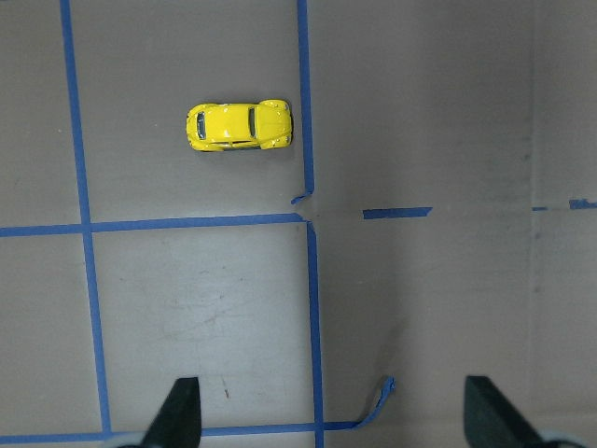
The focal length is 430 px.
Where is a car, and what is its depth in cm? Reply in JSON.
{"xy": [262, 125], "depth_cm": 42.8}
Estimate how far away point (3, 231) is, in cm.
46.6
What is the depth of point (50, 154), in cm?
45.8
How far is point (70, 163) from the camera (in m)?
0.460
